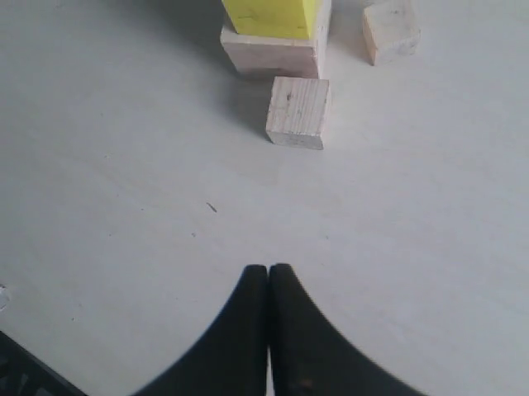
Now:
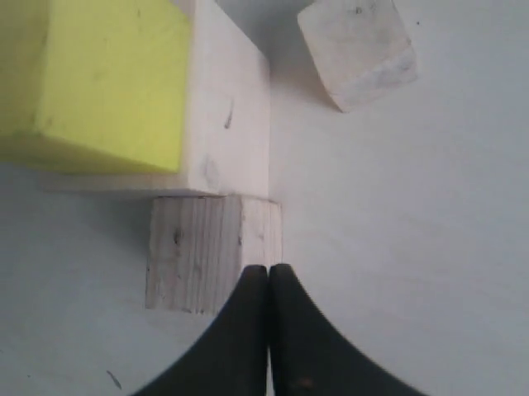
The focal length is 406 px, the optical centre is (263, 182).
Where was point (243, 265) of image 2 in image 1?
[324, 114]
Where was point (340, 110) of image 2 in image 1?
[372, 64]
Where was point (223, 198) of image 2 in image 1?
[318, 79]
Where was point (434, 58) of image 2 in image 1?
[421, 47]
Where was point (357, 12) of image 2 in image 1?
[395, 13]
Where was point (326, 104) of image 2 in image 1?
[363, 57]
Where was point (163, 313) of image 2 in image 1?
[246, 153]
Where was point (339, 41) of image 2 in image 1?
[386, 23]
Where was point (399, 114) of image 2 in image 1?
[399, 69]
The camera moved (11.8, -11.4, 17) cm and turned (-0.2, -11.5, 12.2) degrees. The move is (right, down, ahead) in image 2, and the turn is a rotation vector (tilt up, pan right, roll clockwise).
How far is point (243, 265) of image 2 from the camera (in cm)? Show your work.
In image 1: (324, 114)
Lens distortion: small
Corrected for the turn = (324, 114) rotated by (0.2, 11.5, -12.2) degrees = (393, 88)
Disparity in y = 88 - 265 = -177 px
Pixels from centre = 88 - 182 = -94 px
Depth = (focal length * move down - pixels from centre * move ahead) / disparity = (406 * (-11.4) - (-94) * 17) / (-177) = (-4628.4 - (-1598)) / (-177) = -3030.4 / (-177) = 17.1 cm
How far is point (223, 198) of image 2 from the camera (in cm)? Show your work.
In image 1: (318, 79)
Lens distortion: small
Corrected for the turn = (318, 79) rotated by (0.2, 11.5, -12.2) degrees = (379, 54)
Disparity in x = 379 - 223 = 156 px
Pixels from centre = 379 - 263 = 116 px
Depth = (focal length * move right - pixels from centre * move ahead) / disparity = (406 * 11.8 - 116 * 17) / 156 = (4790.8 - 1972) / 156 = 2818.8 / 156 = 18.1 cm
